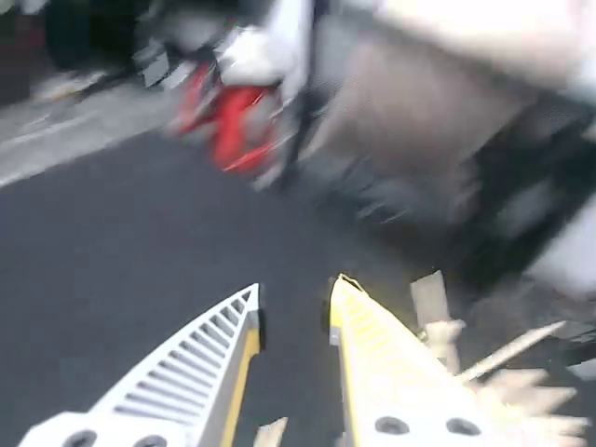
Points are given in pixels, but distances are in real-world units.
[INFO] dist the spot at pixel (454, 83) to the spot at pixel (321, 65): 21.6 cm
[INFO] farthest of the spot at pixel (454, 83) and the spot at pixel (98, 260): the spot at pixel (454, 83)
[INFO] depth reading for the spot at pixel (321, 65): 71.5 cm
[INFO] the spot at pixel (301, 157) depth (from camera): 86.9 cm
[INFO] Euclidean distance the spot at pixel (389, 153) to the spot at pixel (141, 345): 55.4 cm
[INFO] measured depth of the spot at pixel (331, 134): 80.1 cm
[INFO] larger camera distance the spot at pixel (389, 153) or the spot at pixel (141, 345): the spot at pixel (389, 153)
